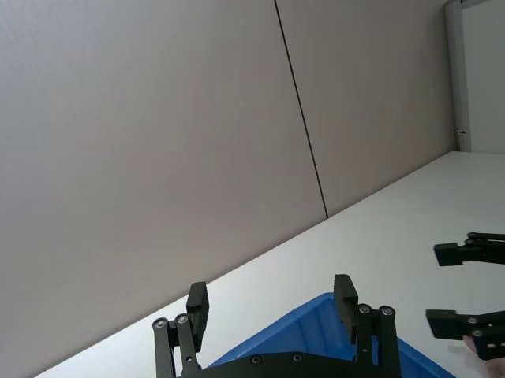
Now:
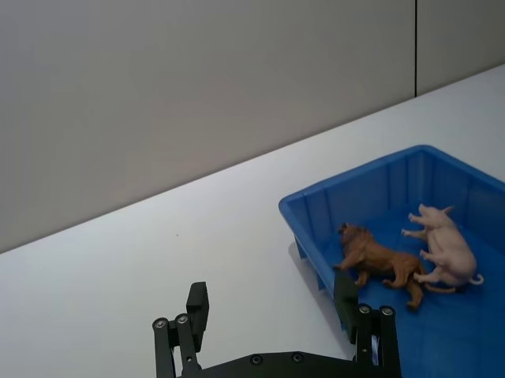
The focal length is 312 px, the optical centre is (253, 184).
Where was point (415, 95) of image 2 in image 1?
[326, 216]
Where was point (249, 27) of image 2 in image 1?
[161, 178]
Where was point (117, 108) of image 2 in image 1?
[14, 273]
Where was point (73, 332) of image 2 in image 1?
out of view
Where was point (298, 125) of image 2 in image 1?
[220, 260]
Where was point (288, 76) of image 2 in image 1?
[204, 216]
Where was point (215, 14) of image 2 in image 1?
[125, 170]
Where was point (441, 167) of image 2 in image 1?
hidden
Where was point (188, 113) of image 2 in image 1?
[99, 266]
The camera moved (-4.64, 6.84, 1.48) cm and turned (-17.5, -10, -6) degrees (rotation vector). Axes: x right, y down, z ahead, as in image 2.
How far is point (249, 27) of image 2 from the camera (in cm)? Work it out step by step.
Match in image 1: (161, 178)
Lens distortion: small
With the camera's turn undone = (161, 178) rotated by (17.5, 10, 6) degrees = (221, 74)
Shift in y = 74 - 27 = 47 px
Pixels from centre = 74 - 184 = -110 px
Depth = (focal length · move down - pixels from centre · move ahead) / shift = (312 · 6.84 - (-110) · 1.48) / 47 = (2134.08 - (-162.8)) / 47 = 2296.88 / 47 = 48.9 cm
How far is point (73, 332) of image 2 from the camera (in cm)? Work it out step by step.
Match in image 1: out of view, so can't triangulate
Estimated depth ≈ 33.4 cm
